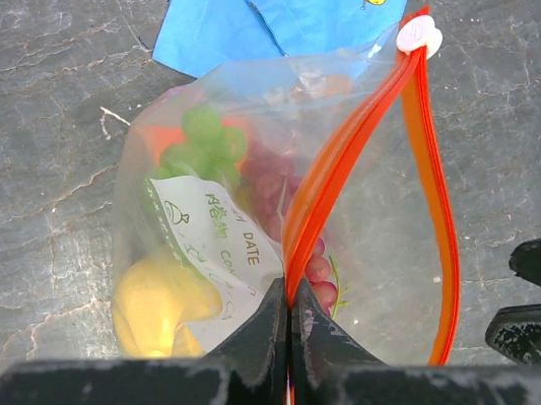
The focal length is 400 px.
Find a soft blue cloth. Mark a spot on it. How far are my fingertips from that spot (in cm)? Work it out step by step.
Where the fingertips would meet: at (290, 287), depth ≈ 14.9 cm
Soft blue cloth: at (210, 28), depth ≈ 32.3 cm
Ahead = object depth − fingertip depth = 32.3 − 14.9 = 17.4 cm
Right of the fingertips ≈ -6.8 cm
Down from the fingertips ≈ -18.9 cm
Straight-line distance = √(ahead² + right² + down²) = √(17.4² + (-6.8)² + (-18.9)²) = 26.6 cm
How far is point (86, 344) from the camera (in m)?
0.309
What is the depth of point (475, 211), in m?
0.413
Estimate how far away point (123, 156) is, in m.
0.307
